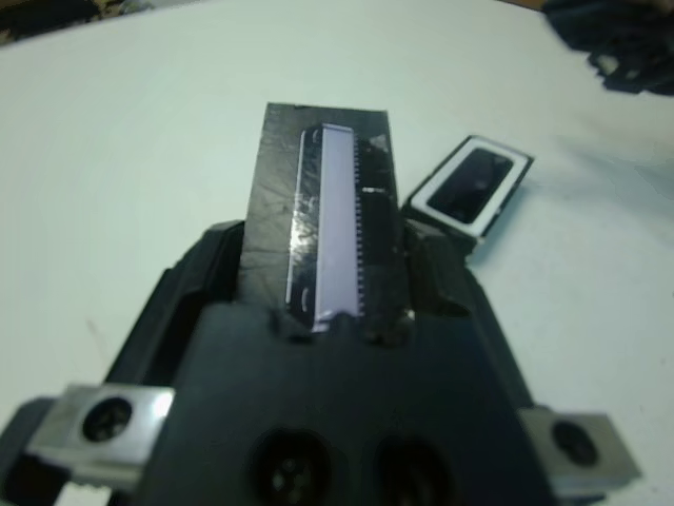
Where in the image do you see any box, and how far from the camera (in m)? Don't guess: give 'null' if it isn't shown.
(471,187), 0.192 metres
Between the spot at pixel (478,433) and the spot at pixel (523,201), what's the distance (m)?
0.220 metres
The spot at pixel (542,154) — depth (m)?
0.257 metres
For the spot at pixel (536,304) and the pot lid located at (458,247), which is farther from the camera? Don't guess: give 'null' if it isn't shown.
null
